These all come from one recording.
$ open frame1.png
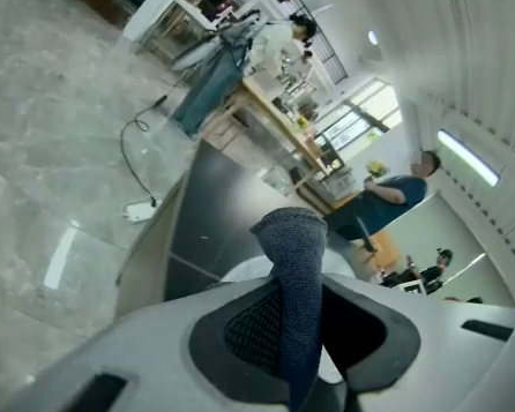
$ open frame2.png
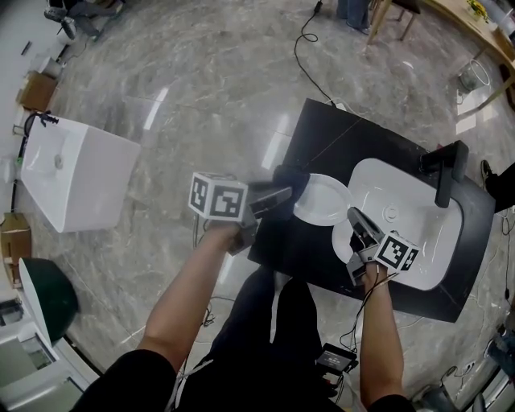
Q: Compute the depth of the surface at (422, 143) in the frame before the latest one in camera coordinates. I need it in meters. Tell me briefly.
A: Roughly 3.18 meters.
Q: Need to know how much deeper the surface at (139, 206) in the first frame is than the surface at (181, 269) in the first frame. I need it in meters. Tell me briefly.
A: 0.80 meters more distance.
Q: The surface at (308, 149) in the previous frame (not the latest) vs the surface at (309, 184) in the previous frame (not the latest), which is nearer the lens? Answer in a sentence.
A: It looks like the surface at (308, 149) in the previous frame (not the latest) is nearer.
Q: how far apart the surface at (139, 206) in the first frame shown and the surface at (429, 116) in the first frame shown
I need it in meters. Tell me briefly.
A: Best guess: 4.71 meters.
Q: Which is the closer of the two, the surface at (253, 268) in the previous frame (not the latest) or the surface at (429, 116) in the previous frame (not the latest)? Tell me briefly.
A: the surface at (253, 268) in the previous frame (not the latest)
